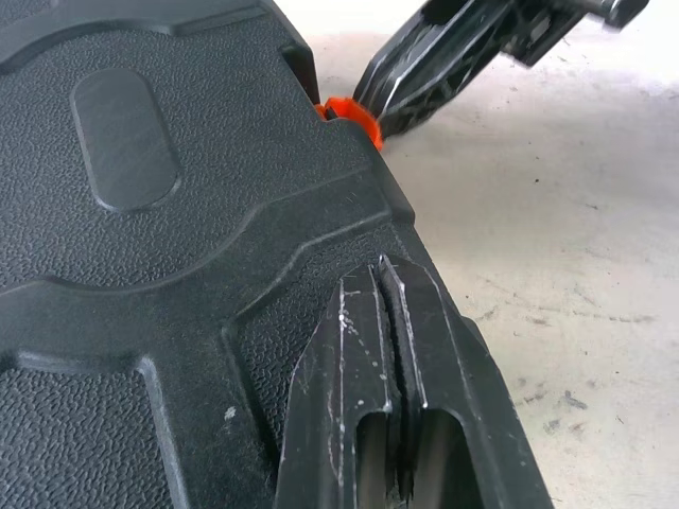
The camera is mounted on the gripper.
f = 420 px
Tell me the depth offset from pixel (x=157, y=366) to pixel (x=491, y=105).
(1) 10.9 centimeters
(2) 22.7 centimeters
1
How far is pixel (x=134, y=418) from where the picture was taken?
(1) 15.9 centimeters
(2) 8.1 centimeters
(3) 31.4 centimeters
(4) 4.1 centimeters
2
Let me check the distance from pixel (x=134, y=418) to pixel (x=491, y=105).
(1) 18.8 centimeters
(2) 32.6 centimeters
1
Estimate the distance between the camera and pixel (x=358, y=260).
(1) 6.0 centimeters
(2) 10.6 centimeters
2
